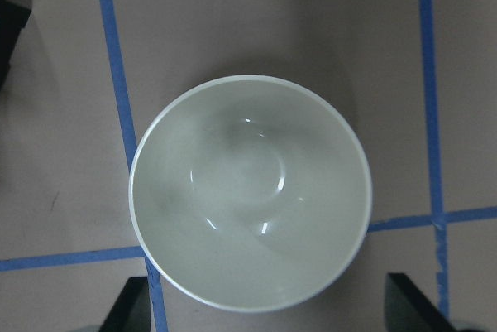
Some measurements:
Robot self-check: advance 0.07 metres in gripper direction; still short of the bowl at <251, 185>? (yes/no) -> Yes
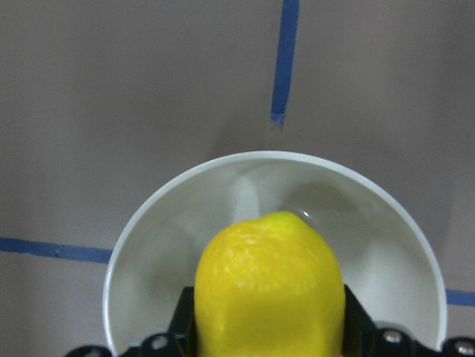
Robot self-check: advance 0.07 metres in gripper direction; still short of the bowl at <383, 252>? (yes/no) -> No
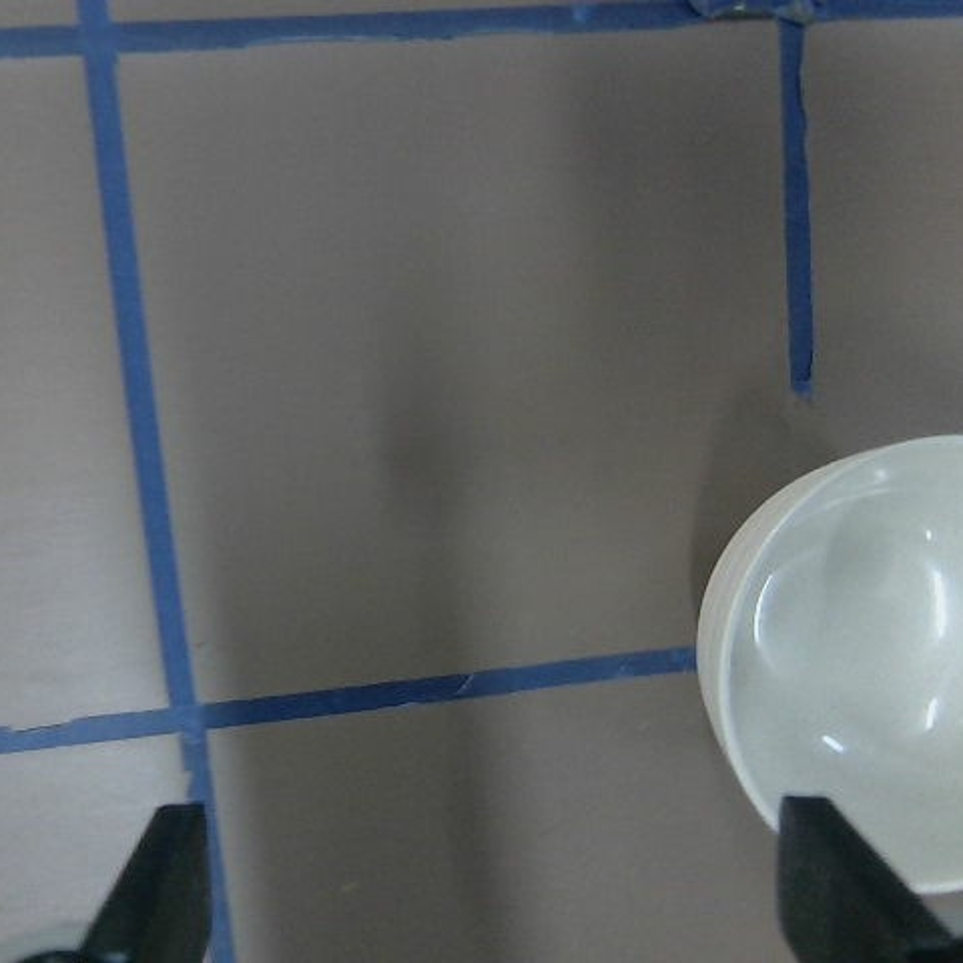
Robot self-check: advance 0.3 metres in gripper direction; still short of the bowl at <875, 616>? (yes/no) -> No
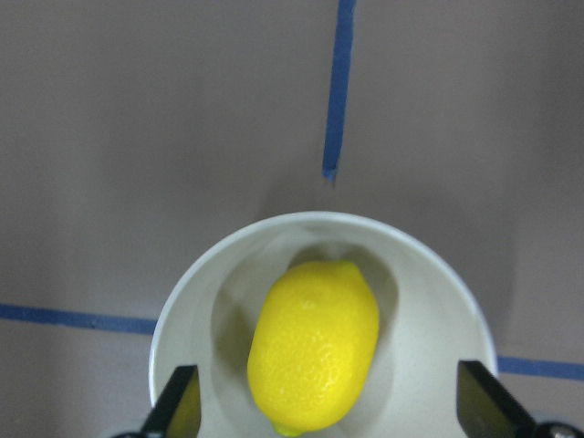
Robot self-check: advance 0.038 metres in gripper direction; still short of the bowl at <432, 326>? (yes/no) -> Yes
